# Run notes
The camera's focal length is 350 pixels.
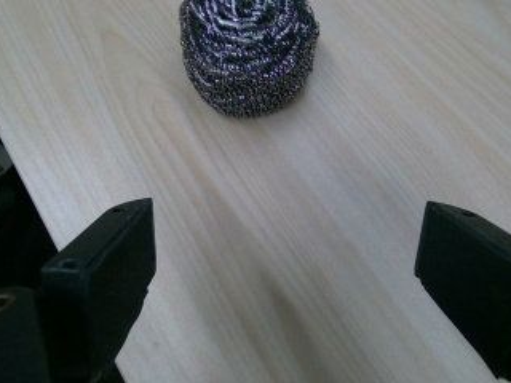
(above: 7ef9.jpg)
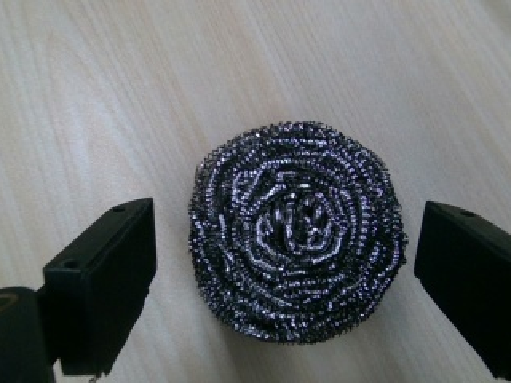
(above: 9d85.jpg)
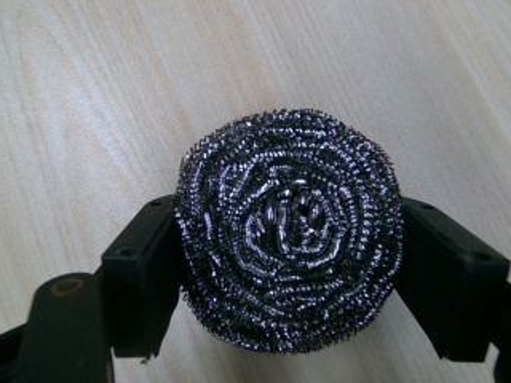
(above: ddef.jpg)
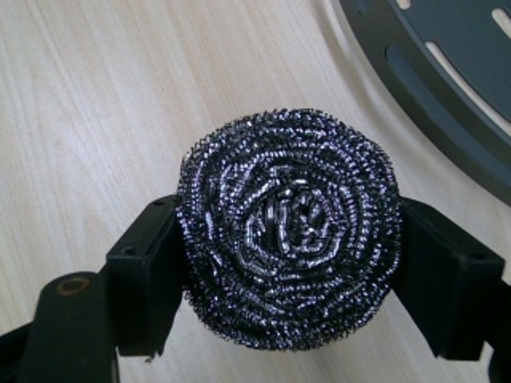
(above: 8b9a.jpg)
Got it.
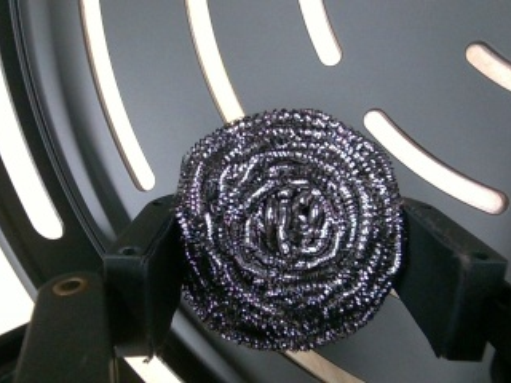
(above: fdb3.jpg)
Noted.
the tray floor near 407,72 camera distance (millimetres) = 124
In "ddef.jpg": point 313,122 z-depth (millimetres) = 78
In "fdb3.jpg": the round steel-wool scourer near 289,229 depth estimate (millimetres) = 78
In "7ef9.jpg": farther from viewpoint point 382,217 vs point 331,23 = point 331,23
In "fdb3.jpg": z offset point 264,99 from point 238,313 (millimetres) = 47
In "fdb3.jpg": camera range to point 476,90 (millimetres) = 122
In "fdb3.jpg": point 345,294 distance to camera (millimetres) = 80
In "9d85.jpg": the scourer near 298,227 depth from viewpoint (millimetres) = 85
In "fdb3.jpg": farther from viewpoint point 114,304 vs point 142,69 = point 142,69
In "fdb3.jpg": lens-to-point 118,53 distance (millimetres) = 131
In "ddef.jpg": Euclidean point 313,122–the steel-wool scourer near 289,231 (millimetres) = 25
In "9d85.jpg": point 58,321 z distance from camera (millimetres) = 63
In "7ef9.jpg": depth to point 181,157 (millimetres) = 160
